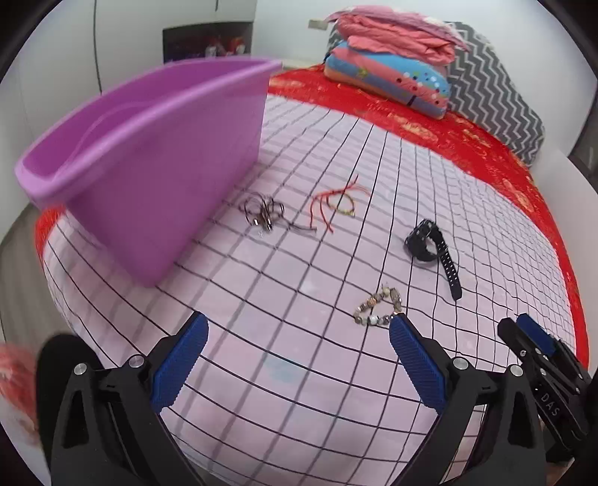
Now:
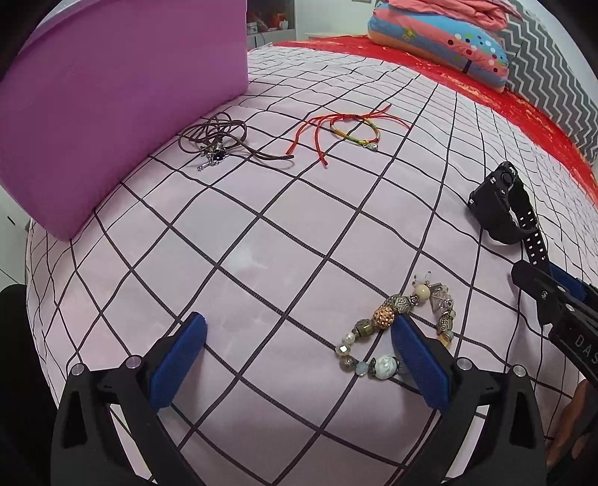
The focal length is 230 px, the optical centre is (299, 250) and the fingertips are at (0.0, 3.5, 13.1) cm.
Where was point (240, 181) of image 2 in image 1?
[292, 245]
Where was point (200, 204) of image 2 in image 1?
[276, 260]
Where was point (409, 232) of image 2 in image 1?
[376, 263]
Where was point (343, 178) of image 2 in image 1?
[342, 239]
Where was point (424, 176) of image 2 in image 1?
[380, 230]
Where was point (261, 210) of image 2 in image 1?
[310, 261]
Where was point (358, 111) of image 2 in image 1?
[340, 185]
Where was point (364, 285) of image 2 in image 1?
[361, 290]
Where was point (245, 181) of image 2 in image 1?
[295, 245]
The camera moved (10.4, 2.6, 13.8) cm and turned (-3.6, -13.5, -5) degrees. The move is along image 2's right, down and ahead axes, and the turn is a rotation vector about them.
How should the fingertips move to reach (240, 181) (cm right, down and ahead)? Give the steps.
Match in image 1: (292, 245)
Lens distortion: small
Without the rotation = (292, 245) rotated by (3.6, 13.5, 5) degrees = (348, 232)
Disparity in x = 348 - 240 = 108 px
Pixels from centre = 348 - 299 = 49 px
Depth = (focal length · move right - pixels from centre · move ahead) / disparity = (230 · 10.4 - 49 · 13.8) / 108 = (2392 - 676.2) / 108 = 1715.8 / 108 = 15.9 cm
Right of the camera ≈ -4.3 cm
Down from the camera ≈ -5.0 cm
From the fingertips = (right, down, depth) - fingertips = (-4.3, -5.0, 15.9) - (0.0, 3.5, 13.1) = (-4.3, -8.5, 2.8) cm
Would closing now pinch that exact spot? no
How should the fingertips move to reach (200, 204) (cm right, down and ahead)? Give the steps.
Match in image 1: (276, 260)
Lens distortion: small
Without the rotation = (276, 260) rotated by (3.6, 13.5, 5) degrees = (330, 246)
Disparity in x = 330 - 200 = 130 px
Pixels from centre = 330 - 299 = 31 px
Depth = (focal length · move right - pixels from centre · move ahead) / disparity = (230 · 10.4 - 31 · 13.8) / 130 = (2392 - 427.8) / 130 = 1964.2 / 130 = 15.1 cm
Right of the camera ≈ -7.1 cm
Down from the camera ≈ -3.3 cm
From the fingertips = (right, down, depth) - fingertips = (-7.1, -3.3, 15.1) - (0.0, 3.5, 13.1) = (-7.1, -6.8, 2.0) cm
Would closing now pinch that exact spot? no
